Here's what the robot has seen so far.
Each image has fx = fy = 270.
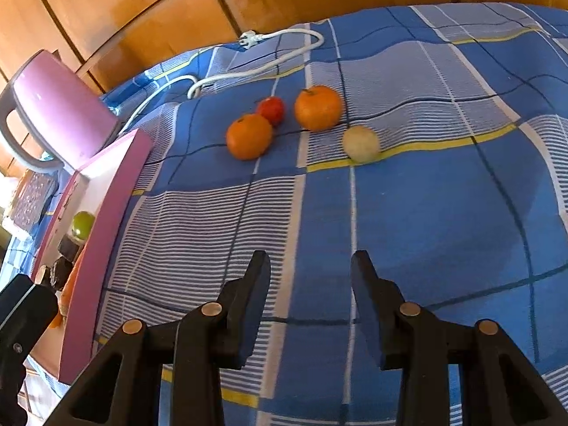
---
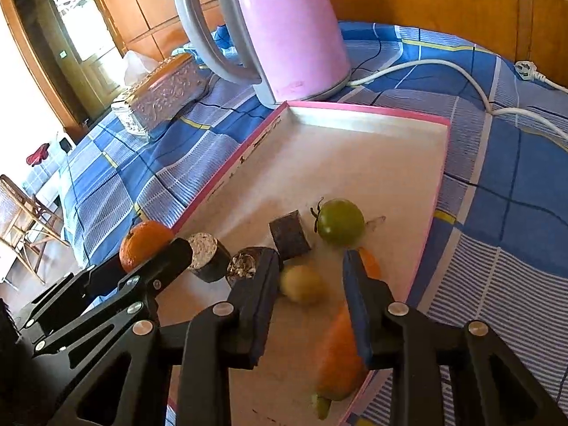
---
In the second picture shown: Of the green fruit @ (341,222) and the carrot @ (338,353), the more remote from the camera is the green fruit.
